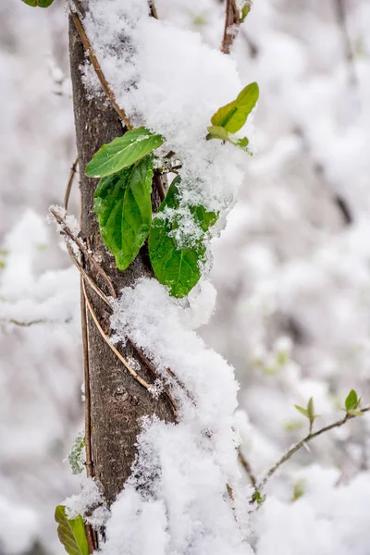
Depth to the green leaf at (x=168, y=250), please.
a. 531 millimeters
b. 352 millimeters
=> b
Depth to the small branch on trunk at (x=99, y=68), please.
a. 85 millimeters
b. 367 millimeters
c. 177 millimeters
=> b
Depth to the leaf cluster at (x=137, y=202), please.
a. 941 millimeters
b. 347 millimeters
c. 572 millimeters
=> b
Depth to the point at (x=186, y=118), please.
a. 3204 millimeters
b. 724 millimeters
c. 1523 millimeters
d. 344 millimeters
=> d
